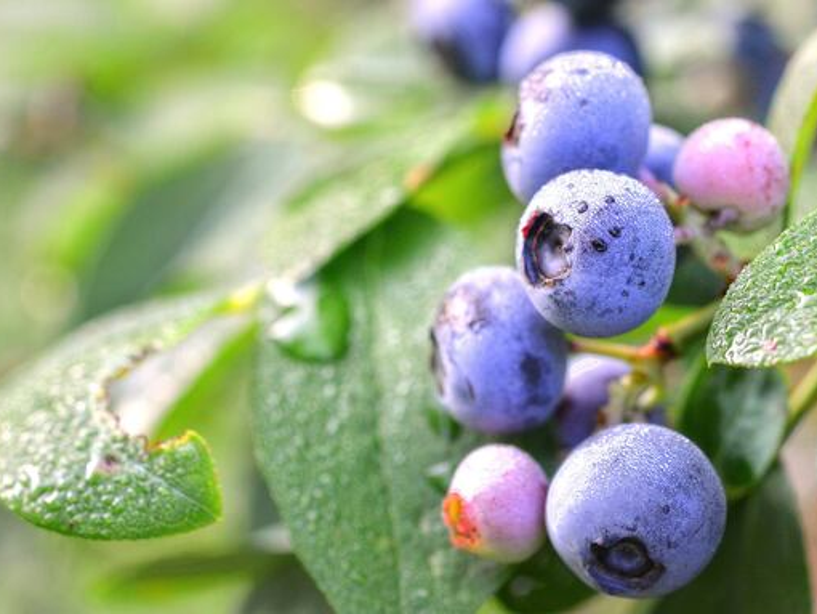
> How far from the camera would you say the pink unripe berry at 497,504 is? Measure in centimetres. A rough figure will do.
From where the picture was taken, the pink unripe berry at 497,504 is about 17 centimetres away.
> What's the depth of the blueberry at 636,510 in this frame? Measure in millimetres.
The blueberry at 636,510 lies at roughly 159 millimetres from the camera.
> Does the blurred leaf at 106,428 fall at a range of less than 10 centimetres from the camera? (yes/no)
No.
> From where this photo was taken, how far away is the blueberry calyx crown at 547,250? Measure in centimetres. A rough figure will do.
In this image, the depth of the blueberry calyx crown at 547,250 is roughly 16 centimetres.
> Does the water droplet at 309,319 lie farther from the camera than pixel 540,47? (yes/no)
No.
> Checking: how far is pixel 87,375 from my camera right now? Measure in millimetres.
Pixel 87,375 appears at a camera distance of 198 millimetres.
